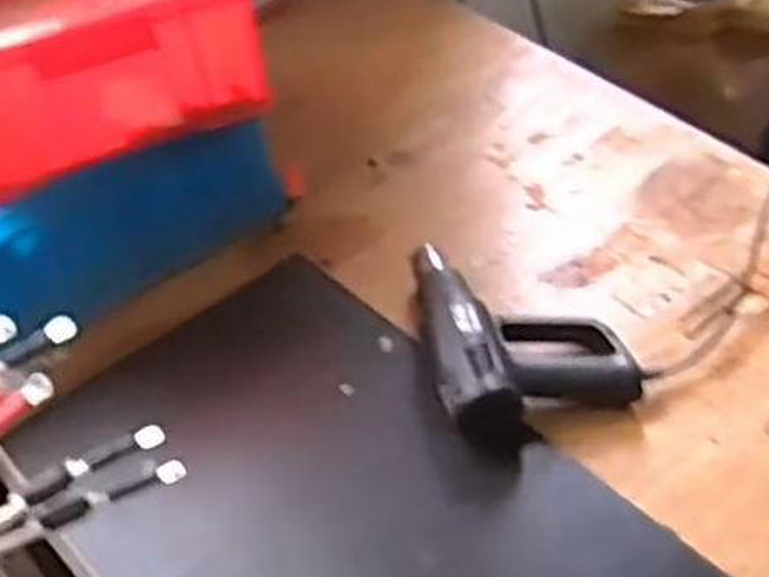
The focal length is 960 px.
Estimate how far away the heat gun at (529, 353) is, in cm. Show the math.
Edge pixels: (414, 295), (642, 398)
Real span ≈ 23.9 cm
Span in the image = √((642 - 414)² + (398 - 295)²) = 250 px
Distance from the camera = focal length · real span / span in the image = 960 · 23.9 / 250 = 91.8 cm
